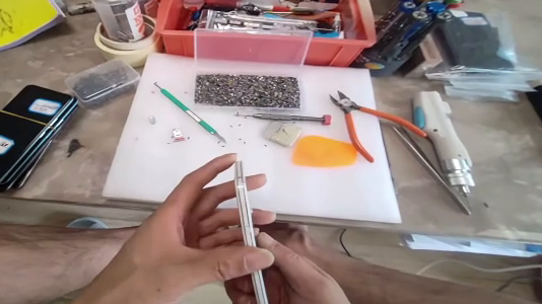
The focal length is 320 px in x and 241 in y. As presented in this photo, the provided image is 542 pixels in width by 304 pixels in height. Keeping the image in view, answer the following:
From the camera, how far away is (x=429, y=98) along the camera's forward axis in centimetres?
47.5

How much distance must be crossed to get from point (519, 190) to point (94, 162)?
52.8 cm

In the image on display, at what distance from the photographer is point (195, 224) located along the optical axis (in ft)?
0.88

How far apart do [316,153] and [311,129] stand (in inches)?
1.66

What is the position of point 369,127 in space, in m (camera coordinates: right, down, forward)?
(0.124, -0.045, 0.439)

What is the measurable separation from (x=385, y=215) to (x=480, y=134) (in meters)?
0.23

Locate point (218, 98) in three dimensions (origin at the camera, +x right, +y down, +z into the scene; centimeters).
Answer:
(-6.8, -9.4, 40.8)

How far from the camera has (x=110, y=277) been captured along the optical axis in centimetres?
20.6

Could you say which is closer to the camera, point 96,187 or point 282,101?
point 96,187

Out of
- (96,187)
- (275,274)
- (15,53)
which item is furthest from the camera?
(15,53)

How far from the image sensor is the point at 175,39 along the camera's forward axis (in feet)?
1.31

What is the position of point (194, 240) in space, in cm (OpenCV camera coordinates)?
(-6.5, 9.7, 27.7)

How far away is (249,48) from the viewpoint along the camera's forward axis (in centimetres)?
41.5

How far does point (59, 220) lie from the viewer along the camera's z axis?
2.291 ft

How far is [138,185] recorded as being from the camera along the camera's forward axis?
0.36 metres

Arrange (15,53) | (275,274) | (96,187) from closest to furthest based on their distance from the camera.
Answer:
1. (275,274)
2. (96,187)
3. (15,53)

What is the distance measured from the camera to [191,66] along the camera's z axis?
16.38 inches

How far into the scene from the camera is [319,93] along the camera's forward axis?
44.2cm

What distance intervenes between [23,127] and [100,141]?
0.09 metres

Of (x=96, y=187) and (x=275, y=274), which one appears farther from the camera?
(x=96, y=187)

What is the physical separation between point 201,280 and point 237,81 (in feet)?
1.03

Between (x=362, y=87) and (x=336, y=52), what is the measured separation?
0.07 metres
